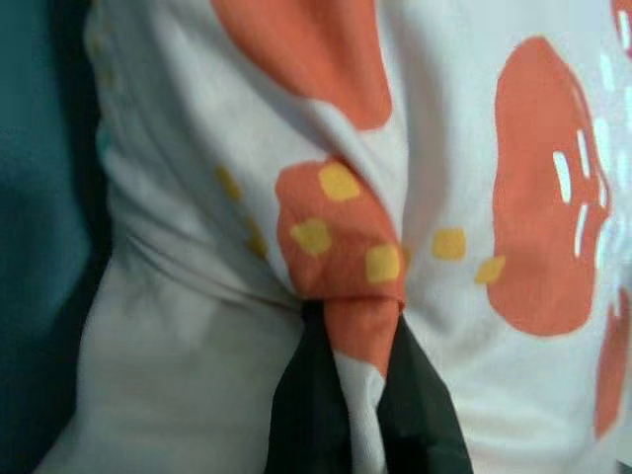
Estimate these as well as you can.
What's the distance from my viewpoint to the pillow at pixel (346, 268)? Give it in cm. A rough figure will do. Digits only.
7

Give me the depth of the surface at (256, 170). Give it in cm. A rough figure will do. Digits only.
8

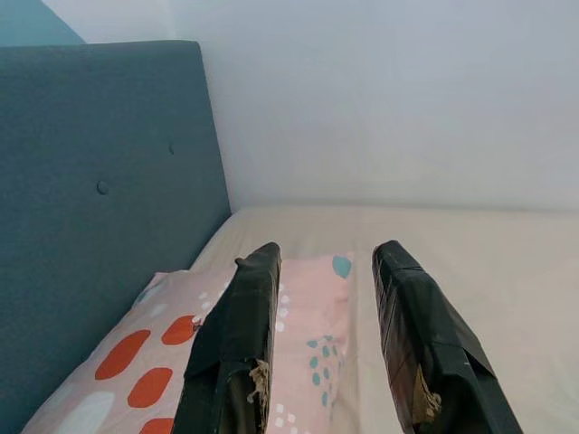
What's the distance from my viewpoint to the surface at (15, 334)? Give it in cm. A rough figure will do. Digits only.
42

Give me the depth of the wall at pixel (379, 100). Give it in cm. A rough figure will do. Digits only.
83

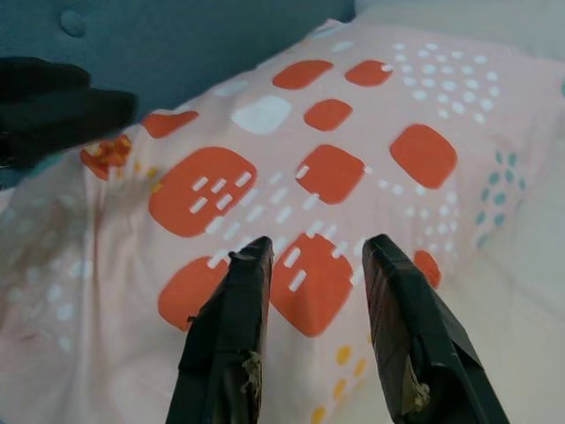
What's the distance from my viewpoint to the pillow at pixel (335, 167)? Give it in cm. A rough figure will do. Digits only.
30

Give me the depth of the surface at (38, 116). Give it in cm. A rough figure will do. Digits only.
15

